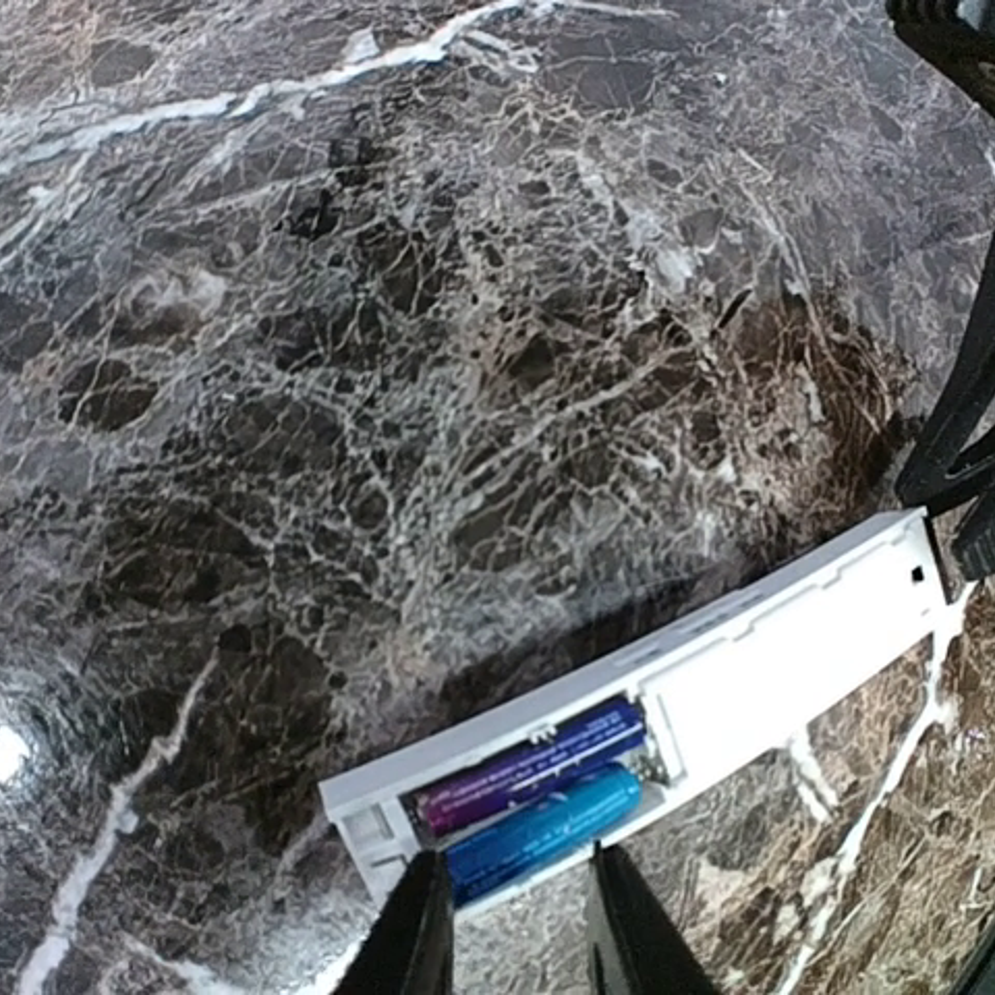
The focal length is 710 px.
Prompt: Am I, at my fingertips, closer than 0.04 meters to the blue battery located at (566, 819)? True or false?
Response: true

